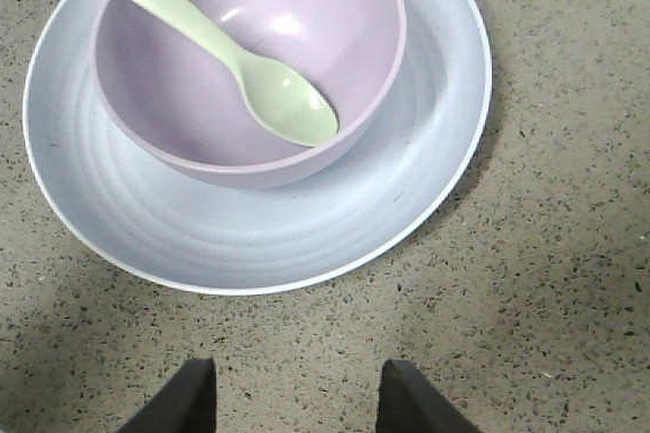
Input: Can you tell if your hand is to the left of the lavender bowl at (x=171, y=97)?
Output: No
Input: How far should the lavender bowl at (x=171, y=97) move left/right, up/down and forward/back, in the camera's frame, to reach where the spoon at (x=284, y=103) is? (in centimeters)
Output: 5.4 cm to the right, 0.1 cm down, 0.6 cm forward
